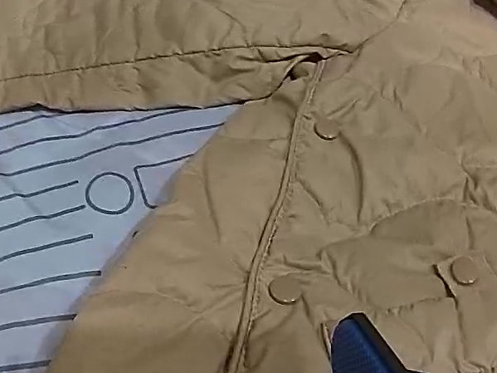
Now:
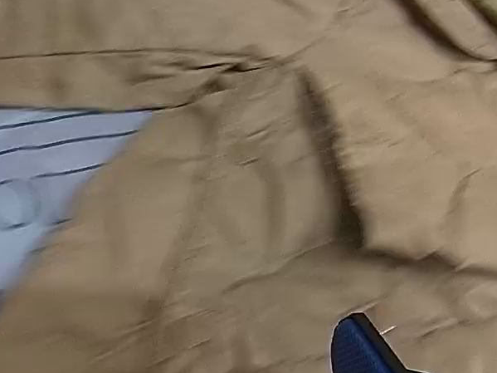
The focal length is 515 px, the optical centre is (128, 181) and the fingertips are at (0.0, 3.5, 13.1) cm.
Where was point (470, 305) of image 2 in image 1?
out of view
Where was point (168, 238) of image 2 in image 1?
[259, 209]
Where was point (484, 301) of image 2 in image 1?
out of view
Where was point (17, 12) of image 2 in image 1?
[105, 25]
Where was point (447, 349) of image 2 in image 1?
out of view
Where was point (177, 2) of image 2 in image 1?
[252, 3]
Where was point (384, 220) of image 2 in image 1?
[462, 181]
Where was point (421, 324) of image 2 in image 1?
out of view
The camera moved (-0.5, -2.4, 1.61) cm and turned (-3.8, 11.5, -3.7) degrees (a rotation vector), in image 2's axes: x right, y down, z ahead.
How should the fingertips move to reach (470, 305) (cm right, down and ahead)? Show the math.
Same point in image 1: out of view, so can't triangulate
Estimated depth ≈ 18.7 cm
Right of the camera ≈ 15.2 cm
Down from the camera ≈ 5.5 cm
Offset = (right, down, depth) − fingertips = (15.2, 5.5, 18.7) − (0.0, 3.5, 13.1) = (15.2, 2.0, 5.6) cm
Is that point where the fingertips would close? no
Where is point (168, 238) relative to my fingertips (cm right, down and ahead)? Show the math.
Same point in image 1: (259, 209)
Lens distortion: small
With the camera's turn undone = (259, 209) rotated by (3.8, -11.5, 3.7) degrees = (152, 179)
Shift in y = 179 − 238 = -59 px
Pixels from centre = 179 − 181 = -2 px
Depth = (focal length × move down − pixels from centre × move ahead) / shift = (515 × (-2.4) − (-2) × 1.61) / (-59) = (-1236 − (-3.22)) / (-59) = -1232.78 / (-59) = 20.9 cm
Right of the camera = (x − centre x) × depth / focal length = (168 − 128) × 20.9 / 515 = 1.6 cm
Down from the camera = (y − centre y) × depth / focal length = (238 − 181) × 20.9 / 515 = 2.3 cm
Offset = (right, down, depth) − fingertips = (1.6, 2.3, 20.9) − (0.0, 3.5, 13.1) = (1.6, -1.2, 7.8) cm
Is that point where the fingertips would close? no
